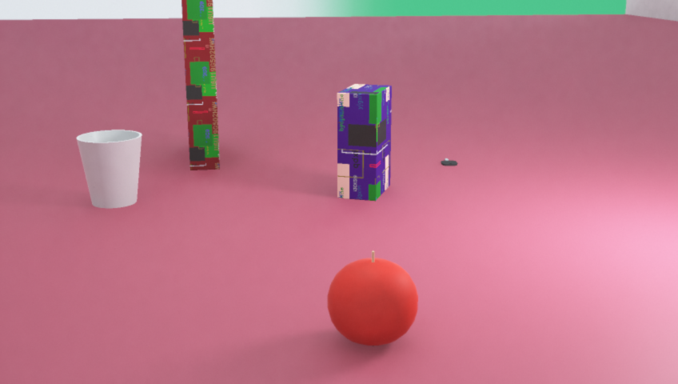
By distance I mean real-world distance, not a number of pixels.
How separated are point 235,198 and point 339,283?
0.53 m

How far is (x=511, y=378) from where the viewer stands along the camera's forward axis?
2.284 feet

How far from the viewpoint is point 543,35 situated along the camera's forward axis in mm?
4000

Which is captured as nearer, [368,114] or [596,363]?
[596,363]

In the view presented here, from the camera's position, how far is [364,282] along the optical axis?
0.72 m

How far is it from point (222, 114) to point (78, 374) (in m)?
1.27

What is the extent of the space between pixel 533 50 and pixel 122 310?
2755 millimetres

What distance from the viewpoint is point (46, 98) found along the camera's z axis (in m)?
2.16

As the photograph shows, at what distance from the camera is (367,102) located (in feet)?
3.87

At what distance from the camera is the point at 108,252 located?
100.2 cm

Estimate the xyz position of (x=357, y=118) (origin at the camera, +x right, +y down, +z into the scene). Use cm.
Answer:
(2.7, -10.6, 119.0)

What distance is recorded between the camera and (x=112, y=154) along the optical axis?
1.15 m

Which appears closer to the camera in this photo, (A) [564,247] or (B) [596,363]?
(B) [596,363]

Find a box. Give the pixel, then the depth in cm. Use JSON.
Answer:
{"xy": [364, 141], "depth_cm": 119.6}

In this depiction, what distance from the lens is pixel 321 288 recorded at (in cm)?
88.9

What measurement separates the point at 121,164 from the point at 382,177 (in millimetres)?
384

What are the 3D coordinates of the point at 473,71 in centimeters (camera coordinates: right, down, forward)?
(43.8, -39.2, 267.2)

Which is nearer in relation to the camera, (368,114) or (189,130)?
(368,114)
